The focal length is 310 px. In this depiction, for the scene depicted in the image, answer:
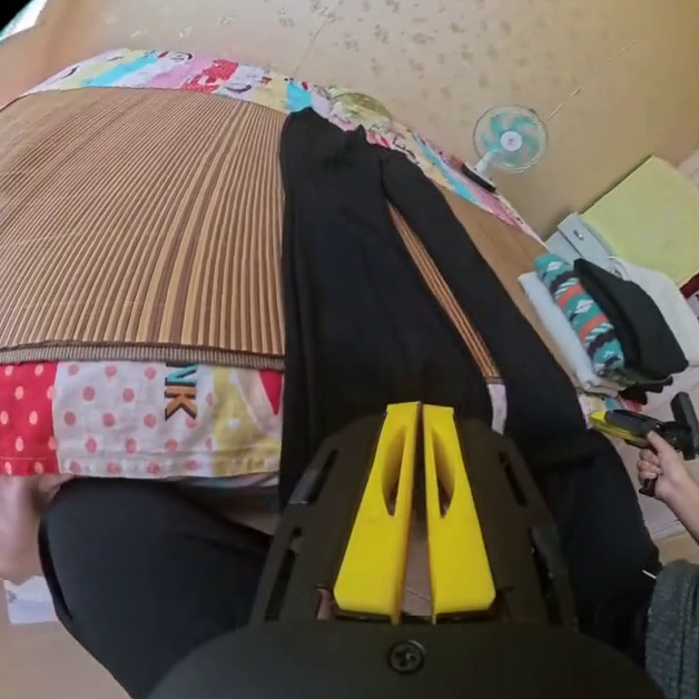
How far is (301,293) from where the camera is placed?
0.424 m

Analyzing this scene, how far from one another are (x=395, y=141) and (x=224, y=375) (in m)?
1.541

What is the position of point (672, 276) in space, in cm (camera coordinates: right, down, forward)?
(248.3, -76.5, 161.3)

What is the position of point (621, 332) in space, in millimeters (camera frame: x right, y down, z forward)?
(660, -77, 587)

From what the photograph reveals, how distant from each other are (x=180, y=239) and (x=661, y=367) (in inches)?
41.03

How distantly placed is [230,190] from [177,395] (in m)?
0.383

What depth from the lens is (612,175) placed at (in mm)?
2029

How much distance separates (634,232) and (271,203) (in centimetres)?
301.5

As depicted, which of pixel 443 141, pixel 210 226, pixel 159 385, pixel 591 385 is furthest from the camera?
pixel 443 141

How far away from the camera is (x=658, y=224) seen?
1.740 meters

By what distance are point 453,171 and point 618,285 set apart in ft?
4.157

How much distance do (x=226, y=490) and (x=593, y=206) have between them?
3474 millimetres

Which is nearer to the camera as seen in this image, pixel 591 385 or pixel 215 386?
pixel 215 386

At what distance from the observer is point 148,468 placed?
272 mm

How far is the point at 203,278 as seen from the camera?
1.254 ft

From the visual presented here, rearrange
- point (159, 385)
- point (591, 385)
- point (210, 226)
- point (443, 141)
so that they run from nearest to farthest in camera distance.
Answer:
1. point (159, 385)
2. point (210, 226)
3. point (591, 385)
4. point (443, 141)

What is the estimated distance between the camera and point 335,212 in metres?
0.613

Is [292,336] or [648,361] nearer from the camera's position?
[292,336]

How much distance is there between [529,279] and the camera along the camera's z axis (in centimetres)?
90.1

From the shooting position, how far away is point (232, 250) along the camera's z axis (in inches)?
17.13

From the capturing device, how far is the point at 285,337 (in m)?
0.380

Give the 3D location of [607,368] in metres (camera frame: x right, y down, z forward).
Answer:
(0.654, 0.021, 0.626)
